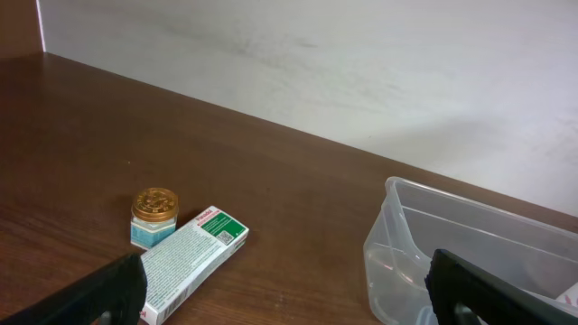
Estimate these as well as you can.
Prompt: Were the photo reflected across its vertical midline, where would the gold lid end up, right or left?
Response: right

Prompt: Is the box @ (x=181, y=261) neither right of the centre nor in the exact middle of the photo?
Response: yes

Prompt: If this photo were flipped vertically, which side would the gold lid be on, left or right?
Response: left

